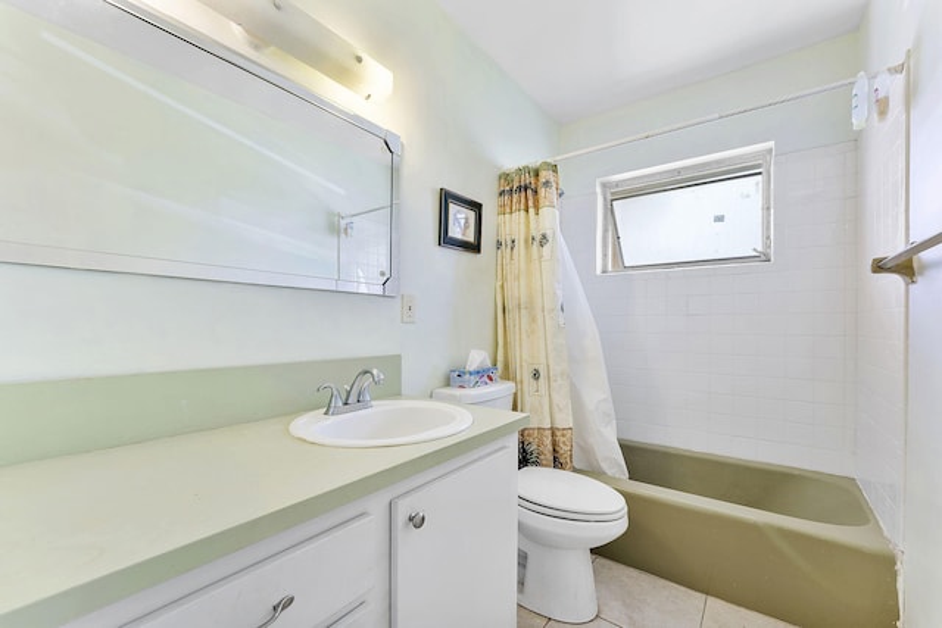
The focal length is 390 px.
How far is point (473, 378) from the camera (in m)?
1.72
